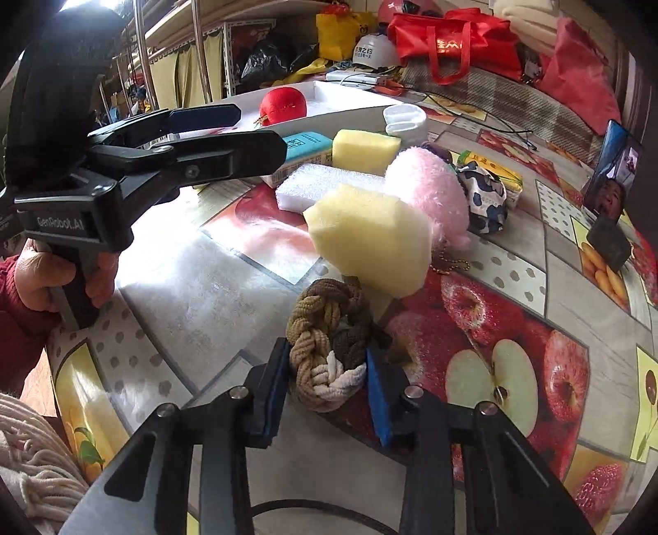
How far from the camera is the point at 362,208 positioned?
0.11 metres

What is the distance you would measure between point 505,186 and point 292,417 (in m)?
0.25

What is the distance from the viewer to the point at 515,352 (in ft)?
0.37

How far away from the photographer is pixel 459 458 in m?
0.09

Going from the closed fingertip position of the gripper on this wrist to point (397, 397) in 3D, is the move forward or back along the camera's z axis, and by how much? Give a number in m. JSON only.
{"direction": "back", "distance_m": 0.052}

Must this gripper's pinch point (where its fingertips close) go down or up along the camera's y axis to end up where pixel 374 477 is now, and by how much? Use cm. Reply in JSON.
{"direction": "down", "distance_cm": 5.2}

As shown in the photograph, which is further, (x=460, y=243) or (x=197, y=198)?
(x=197, y=198)

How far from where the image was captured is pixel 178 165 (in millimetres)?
63

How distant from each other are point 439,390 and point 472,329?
0.137 ft

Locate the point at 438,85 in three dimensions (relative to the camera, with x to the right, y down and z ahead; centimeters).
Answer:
(33.1, -57.2, 53.1)

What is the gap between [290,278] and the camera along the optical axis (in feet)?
0.51

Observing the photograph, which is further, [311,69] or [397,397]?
[311,69]

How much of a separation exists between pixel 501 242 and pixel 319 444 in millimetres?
192

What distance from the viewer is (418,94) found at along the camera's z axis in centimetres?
48.5

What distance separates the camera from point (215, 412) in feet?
0.21

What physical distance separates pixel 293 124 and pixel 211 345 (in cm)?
22.2

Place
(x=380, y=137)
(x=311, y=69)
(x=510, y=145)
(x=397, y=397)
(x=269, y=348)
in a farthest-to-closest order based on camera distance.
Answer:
(x=311, y=69), (x=510, y=145), (x=380, y=137), (x=269, y=348), (x=397, y=397)

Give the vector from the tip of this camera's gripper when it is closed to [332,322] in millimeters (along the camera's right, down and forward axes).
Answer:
(2, -17, -14)

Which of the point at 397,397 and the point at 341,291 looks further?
the point at 341,291

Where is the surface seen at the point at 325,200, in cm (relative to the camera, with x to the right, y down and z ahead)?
(0.0, -3.8, 11.9)

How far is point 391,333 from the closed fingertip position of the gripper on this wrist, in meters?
0.03

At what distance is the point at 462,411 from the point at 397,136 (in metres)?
0.21

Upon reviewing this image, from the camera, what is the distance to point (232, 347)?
12.8cm

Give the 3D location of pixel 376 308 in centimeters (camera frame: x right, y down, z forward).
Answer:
(2.8, 1.6, 14.0)

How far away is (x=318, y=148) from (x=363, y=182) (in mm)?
63

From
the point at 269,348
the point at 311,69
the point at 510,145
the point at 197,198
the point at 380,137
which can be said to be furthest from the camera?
the point at 311,69

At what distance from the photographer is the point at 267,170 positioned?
0.09m
